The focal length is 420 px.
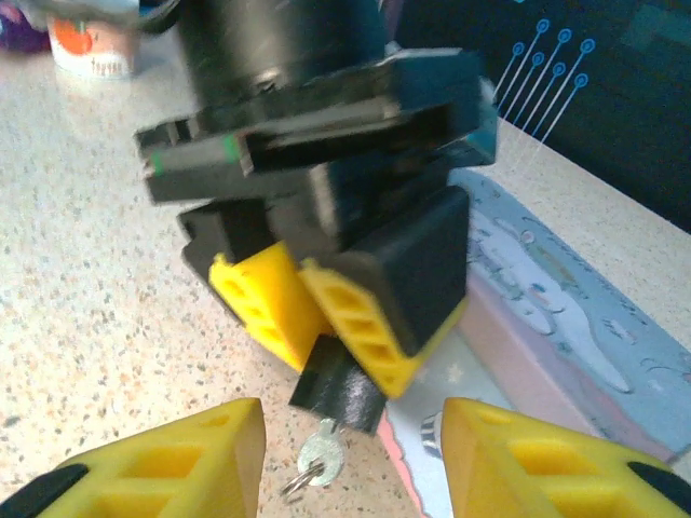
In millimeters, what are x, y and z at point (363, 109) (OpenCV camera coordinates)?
(3, -28, 77)

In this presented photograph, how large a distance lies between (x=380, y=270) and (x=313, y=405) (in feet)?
0.23

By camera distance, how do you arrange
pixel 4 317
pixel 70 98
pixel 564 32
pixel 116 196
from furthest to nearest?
pixel 564 32 > pixel 70 98 > pixel 116 196 > pixel 4 317

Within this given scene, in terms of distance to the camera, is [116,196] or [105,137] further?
[105,137]

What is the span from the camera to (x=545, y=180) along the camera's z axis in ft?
1.65

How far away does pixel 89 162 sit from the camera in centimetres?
29.1

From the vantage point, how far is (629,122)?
0.56 meters

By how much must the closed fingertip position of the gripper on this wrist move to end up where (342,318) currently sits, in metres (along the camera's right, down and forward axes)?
(-0.003, -0.019, 0.026)

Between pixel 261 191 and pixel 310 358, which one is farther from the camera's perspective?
pixel 310 358

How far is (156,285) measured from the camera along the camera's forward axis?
22.9 cm

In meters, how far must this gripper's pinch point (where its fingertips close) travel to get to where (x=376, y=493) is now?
0.11

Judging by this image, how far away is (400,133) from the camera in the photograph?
0.319 feet

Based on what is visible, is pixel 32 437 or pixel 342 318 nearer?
pixel 342 318

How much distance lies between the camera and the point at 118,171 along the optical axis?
0.29m

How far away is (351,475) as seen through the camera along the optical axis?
0.18 metres

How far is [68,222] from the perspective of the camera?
245 mm

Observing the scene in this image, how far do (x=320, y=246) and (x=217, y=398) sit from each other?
0.13 m

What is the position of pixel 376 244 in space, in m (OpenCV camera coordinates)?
(0.007, -0.004, 0.098)

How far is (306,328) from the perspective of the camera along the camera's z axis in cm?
15.1

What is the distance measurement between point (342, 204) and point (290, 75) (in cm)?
3.2

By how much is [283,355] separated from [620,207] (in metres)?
0.51

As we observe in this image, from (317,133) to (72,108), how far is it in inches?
13.44

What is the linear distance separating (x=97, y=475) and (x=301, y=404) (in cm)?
8.7

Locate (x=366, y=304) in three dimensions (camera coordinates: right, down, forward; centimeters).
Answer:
(0.5, 1.0, 10.6)

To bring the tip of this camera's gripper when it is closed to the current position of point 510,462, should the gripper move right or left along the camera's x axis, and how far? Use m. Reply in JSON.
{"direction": "right", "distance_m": 0.024}

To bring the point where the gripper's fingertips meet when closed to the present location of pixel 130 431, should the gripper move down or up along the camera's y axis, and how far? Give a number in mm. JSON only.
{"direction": "down", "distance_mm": 34}

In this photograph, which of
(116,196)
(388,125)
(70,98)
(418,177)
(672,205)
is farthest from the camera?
(672,205)
